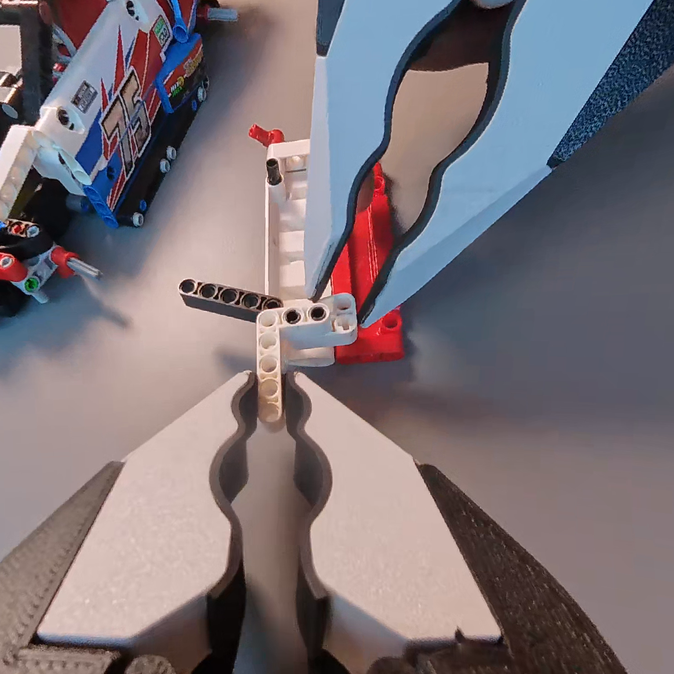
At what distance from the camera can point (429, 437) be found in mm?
159

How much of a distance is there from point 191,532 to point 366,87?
0.12 m

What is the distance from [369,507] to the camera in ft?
0.27

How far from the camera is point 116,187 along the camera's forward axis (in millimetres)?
207

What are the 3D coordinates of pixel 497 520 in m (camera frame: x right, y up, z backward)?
(0.049, -0.059, -0.145)

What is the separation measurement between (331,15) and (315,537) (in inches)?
4.98

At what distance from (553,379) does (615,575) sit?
0.208 feet

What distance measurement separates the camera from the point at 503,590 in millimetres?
69

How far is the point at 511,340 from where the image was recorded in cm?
17.8

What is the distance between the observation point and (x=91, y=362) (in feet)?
0.58

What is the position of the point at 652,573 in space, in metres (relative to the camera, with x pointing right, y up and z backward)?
(0.089, -0.070, -0.136)

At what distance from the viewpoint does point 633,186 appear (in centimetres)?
21.1

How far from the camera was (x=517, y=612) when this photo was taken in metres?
0.07

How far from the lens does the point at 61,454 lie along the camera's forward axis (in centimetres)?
15.7

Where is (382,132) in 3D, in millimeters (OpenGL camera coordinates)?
(10, 52, -140)

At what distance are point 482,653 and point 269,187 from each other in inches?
6.89
